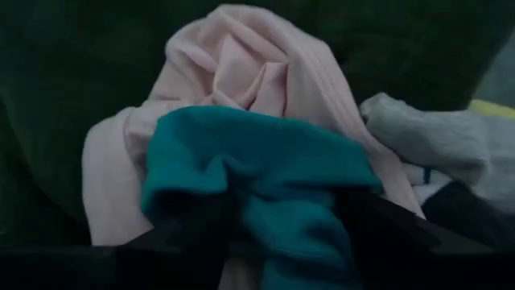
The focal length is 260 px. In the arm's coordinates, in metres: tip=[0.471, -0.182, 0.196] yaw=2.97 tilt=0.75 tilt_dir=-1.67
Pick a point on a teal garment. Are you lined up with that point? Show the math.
Teal garment: at (245, 202)
Going straight down, the gripper lands at: (283, 190)
Error right in the image ≈ -0.014 m
Error up in the image ≈ -0.007 m
Image right, in the arm's axes = (cos(yaw), sin(yaw)) = (cos(2.97), sin(2.97)) = (-0.985, 0.171)
Image up, in the arm's axes = (-sin(yaw), cos(yaw)) = (-0.171, -0.985)
Move = error right * image right + error up * image up = -0.014 * (-0.985, 0.171) + (-0.007) * (-0.171, -0.985) = (0.015, 0.005) m
Target = tip + move = (0.471, -0.182) + (0.015, 0.005) = (0.486, -0.177) m
Length of the move = sqrt(0.015^2 + 0.005^2) = 0.016 m
Lined up (within 0.02 m)? 0.016 < 0.02, so yes
